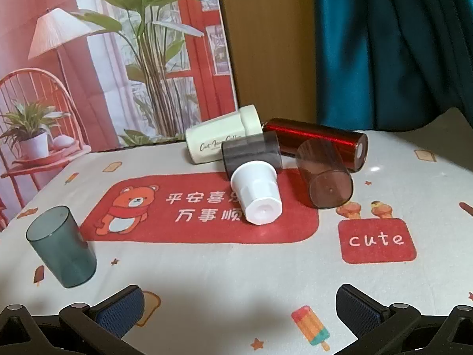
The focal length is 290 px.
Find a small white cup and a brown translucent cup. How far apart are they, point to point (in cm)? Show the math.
Small white cup: pixel (253, 181), depth ≈ 37.0 cm
Brown translucent cup: pixel (327, 179), depth ≈ 36.0 cm
Offset in the image plane ≈ 9.4 cm
Depth offset = 37.0 − 36.0 = 1.0 cm
Total distance = √(offset in the image plane² + depth offset²) = √(9.4² + 1.0²) = 9.5 cm
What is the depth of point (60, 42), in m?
0.618
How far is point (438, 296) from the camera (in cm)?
25.1
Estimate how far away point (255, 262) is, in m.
0.336
